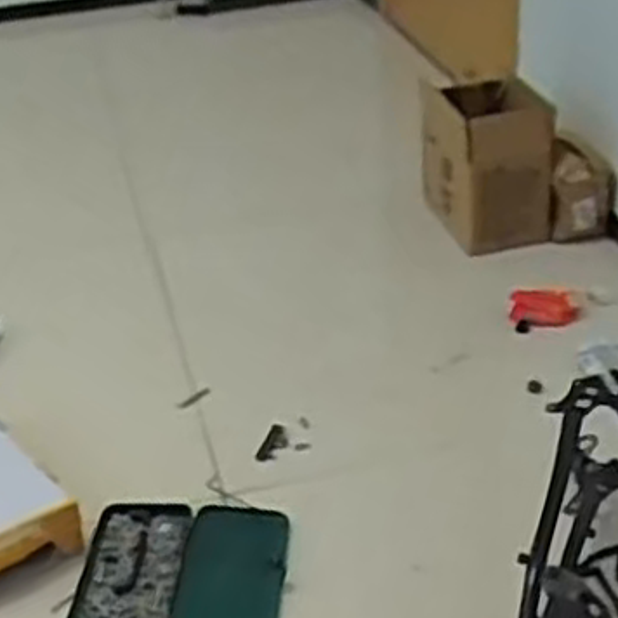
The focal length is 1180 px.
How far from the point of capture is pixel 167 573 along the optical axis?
140.1 cm

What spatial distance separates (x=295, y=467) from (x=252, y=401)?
6.43 inches

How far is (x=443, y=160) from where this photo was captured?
201.5cm

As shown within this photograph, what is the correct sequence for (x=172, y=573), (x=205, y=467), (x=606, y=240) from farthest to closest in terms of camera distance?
(x=606, y=240) > (x=205, y=467) > (x=172, y=573)

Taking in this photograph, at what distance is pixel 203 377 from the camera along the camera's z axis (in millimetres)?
1762

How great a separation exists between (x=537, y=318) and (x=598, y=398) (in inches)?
17.97

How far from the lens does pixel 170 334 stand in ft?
6.170

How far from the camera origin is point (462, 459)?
5.103 feet

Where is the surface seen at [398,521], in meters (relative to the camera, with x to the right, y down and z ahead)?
(0.112, 0.266, 1.471)

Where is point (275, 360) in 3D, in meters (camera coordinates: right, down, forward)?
(-0.050, 0.076, 1.740)

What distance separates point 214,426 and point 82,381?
23.2 centimetres

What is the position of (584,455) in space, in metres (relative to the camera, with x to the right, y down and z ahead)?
(0.347, 0.185, 1.487)

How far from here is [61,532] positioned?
4.704ft

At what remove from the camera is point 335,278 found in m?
1.878

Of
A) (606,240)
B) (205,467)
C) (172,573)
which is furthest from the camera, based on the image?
(606,240)

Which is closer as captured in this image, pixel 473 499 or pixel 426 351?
pixel 473 499

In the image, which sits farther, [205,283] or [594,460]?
[205,283]

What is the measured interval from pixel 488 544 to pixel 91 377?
26.73 inches

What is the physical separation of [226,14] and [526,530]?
1.787 metres

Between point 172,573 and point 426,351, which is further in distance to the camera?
point 426,351

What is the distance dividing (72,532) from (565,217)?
103.7 cm

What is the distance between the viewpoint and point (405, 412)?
1.630 metres

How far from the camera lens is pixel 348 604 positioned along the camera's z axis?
4.513 ft
